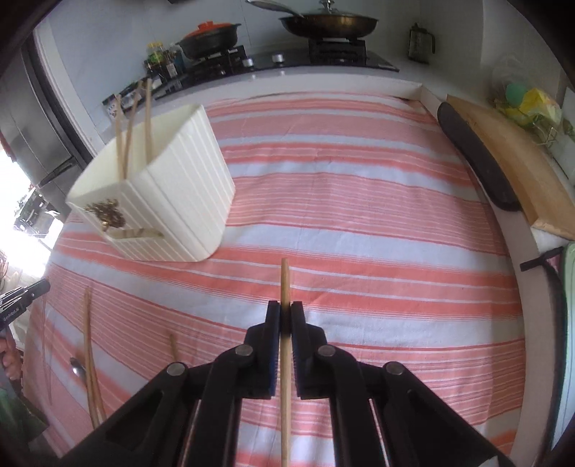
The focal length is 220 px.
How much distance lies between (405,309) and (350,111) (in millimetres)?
372

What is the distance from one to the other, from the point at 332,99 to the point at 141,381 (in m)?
0.574

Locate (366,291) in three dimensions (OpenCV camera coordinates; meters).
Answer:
(0.073, 0.038, 0.184)

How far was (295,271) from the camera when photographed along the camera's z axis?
0.203 metres

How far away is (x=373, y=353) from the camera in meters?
0.156

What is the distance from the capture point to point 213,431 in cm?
3.7

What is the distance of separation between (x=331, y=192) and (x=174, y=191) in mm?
165

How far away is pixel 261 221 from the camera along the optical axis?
237 millimetres

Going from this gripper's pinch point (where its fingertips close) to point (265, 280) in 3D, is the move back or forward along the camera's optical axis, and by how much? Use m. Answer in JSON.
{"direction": "forward", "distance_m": 0.074}

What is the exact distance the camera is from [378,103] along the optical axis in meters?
0.370

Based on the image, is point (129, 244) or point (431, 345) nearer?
point (431, 345)

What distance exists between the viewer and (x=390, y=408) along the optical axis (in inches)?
1.77

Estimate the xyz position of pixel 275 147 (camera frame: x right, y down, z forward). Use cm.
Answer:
(-1.3, -15.4, 31.4)

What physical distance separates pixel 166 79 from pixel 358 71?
2.832ft

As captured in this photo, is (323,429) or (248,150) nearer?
(323,429)

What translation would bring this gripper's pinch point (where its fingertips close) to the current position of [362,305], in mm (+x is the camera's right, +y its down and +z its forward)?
(67, 13, 49)

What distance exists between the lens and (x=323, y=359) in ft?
0.220

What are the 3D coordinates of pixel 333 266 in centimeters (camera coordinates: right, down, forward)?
(4.6, 1.6, 20.0)

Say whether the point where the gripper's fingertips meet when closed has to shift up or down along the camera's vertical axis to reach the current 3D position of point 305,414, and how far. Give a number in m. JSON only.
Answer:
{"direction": "down", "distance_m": 0.096}

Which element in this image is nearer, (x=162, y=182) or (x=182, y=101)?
(x=162, y=182)

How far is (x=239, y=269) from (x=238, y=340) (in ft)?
0.225

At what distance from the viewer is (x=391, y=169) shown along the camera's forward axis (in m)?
0.254

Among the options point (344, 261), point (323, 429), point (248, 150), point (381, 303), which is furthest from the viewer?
point (248, 150)

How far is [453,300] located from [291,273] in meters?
0.163

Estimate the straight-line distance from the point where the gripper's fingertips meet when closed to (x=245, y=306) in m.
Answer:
0.076

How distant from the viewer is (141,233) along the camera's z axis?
0.183 metres

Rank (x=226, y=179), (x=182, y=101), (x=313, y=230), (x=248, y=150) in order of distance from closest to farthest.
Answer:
(x=313, y=230) → (x=226, y=179) → (x=248, y=150) → (x=182, y=101)
